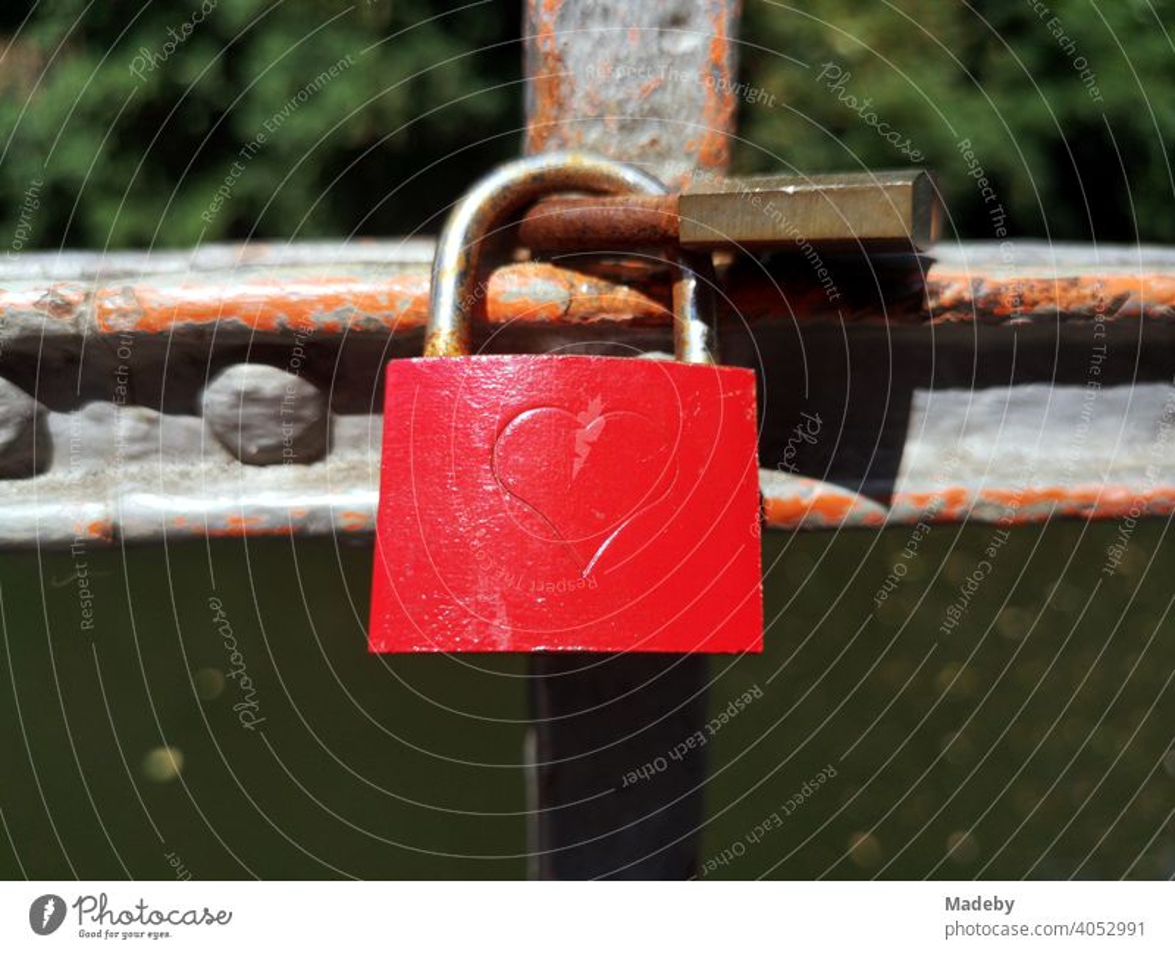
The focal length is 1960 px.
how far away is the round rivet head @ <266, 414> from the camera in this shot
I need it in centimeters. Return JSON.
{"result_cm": 23.1}
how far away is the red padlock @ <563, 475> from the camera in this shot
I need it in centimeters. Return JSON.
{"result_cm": 20.4}
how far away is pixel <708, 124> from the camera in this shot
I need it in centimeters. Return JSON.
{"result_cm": 22.9}
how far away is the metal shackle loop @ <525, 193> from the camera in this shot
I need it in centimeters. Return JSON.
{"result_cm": 22.1}
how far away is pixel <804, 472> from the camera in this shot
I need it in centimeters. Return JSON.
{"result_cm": 23.3}
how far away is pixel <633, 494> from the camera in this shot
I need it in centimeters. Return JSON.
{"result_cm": 20.5}
